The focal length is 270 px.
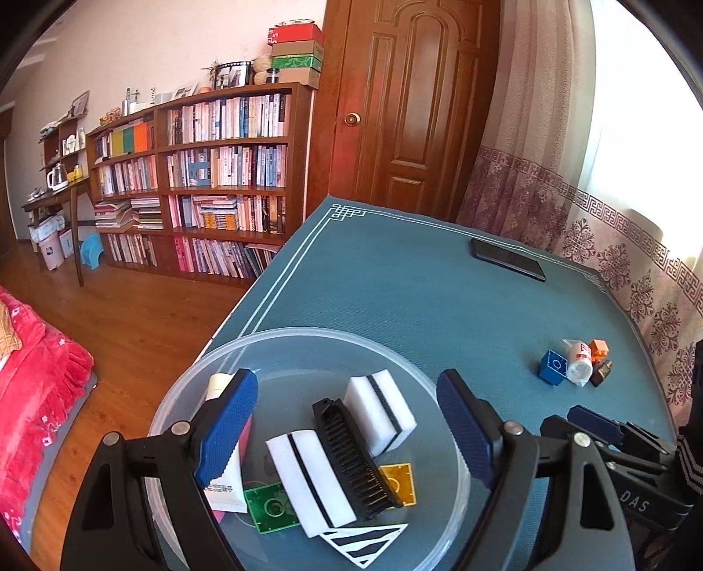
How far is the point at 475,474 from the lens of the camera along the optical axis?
0.066 meters

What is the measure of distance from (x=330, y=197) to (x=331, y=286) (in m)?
0.336

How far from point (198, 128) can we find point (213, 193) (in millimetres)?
374

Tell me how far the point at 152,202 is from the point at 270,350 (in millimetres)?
1586

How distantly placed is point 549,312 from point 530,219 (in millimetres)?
534

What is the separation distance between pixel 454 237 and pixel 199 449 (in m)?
0.542

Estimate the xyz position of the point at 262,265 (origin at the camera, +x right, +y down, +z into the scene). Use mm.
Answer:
(-463, -194, 1426)

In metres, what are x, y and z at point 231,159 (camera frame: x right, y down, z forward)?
(-0.560, -0.688, 1.099)

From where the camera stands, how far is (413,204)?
4.237 feet

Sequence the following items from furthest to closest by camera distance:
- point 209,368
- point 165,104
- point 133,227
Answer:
point 133,227 → point 165,104 → point 209,368

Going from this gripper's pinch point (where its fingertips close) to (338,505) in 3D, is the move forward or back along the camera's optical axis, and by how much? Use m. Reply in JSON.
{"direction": "back", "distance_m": 0.022}

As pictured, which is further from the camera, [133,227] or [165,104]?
[133,227]

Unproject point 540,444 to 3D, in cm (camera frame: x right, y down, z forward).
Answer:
(6.2, 4.6, 6.0)

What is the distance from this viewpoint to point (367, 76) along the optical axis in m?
0.928

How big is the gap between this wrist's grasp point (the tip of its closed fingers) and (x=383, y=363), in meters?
0.094

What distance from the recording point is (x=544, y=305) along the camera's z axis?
36.0cm

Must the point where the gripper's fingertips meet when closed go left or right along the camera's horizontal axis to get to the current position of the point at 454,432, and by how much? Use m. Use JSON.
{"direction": "right", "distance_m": 0.041}

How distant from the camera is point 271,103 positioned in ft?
3.073

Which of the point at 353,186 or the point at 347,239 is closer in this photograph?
the point at 347,239

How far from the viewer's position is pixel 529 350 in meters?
0.280

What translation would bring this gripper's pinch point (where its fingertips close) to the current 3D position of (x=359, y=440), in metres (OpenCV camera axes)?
(0.009, 0.055, 0.026)

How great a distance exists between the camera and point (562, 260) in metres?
0.525

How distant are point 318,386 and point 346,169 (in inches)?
48.96

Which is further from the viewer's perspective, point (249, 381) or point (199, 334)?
point (199, 334)

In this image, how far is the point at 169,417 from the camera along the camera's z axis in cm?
15.3

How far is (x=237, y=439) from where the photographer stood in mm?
85

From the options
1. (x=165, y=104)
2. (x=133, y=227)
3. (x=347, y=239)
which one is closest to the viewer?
(x=347, y=239)
